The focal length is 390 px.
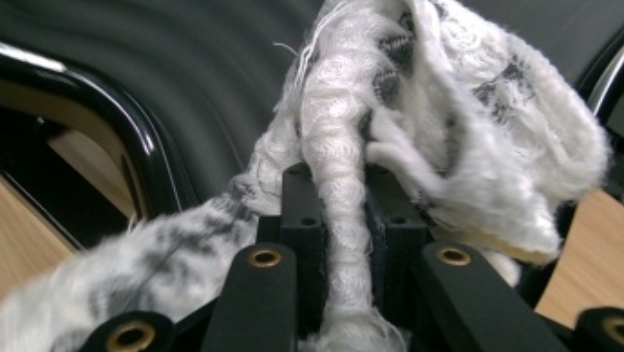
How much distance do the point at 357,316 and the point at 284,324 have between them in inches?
1.09

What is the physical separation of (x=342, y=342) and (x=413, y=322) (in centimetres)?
1.4

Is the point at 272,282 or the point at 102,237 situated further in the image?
the point at 102,237

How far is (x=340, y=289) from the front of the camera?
0.264 ft

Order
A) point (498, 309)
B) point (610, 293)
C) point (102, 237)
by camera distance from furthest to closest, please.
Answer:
1. point (610, 293)
2. point (102, 237)
3. point (498, 309)

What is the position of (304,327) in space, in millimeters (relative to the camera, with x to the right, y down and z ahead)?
(-2, 31, 80)

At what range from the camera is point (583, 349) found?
0.189 feet

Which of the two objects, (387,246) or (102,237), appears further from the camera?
(102,237)

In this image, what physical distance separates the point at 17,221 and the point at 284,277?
206 mm

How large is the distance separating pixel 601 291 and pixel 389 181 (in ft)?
1.04

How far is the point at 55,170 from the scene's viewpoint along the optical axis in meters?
0.23

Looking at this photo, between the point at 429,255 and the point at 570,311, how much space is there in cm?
28.6

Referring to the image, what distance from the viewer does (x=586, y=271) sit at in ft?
1.06

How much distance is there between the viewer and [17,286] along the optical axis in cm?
18.6

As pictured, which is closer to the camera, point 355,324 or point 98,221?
point 355,324

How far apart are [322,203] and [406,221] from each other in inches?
0.77

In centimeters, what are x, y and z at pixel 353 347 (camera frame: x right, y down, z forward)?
(0.8, 3.3, 7.7)

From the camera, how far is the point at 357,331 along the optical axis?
0.256 ft

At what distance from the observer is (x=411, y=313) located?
0.260 feet

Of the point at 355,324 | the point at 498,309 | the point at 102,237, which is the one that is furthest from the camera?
the point at 102,237

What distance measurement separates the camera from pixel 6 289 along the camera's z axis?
0.601 ft

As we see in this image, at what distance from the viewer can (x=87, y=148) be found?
0.24 meters

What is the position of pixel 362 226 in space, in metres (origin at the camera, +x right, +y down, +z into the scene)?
(0.011, 0.011, 0.086)
